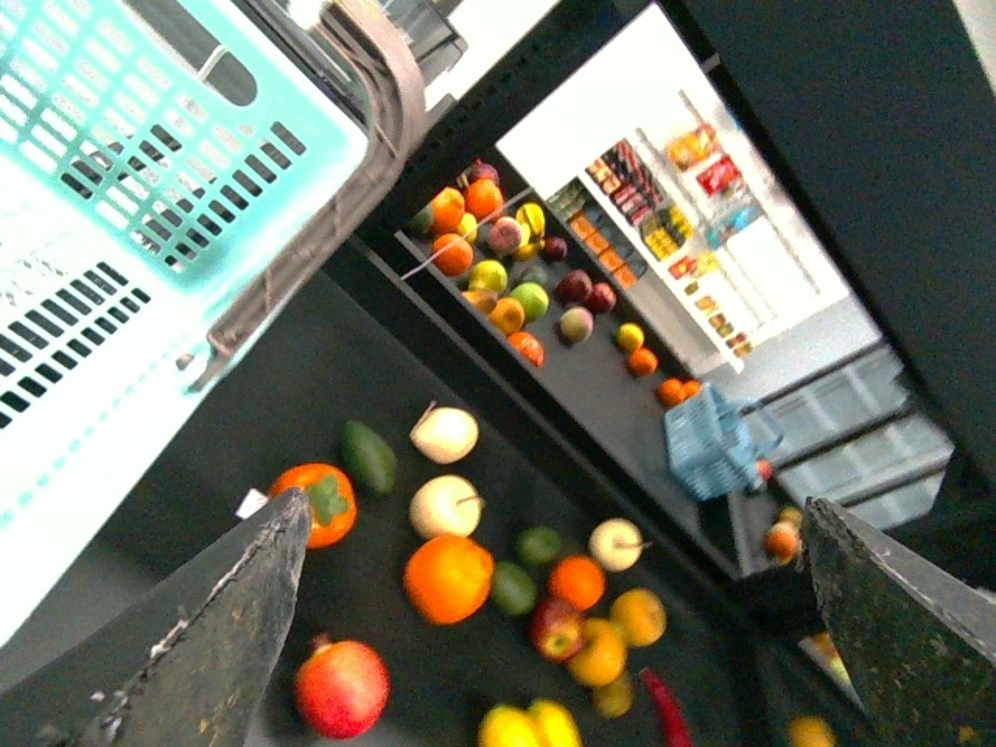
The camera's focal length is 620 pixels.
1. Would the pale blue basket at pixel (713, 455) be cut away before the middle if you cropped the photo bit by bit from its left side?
No.
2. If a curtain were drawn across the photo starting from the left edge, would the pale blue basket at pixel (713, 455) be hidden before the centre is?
No.
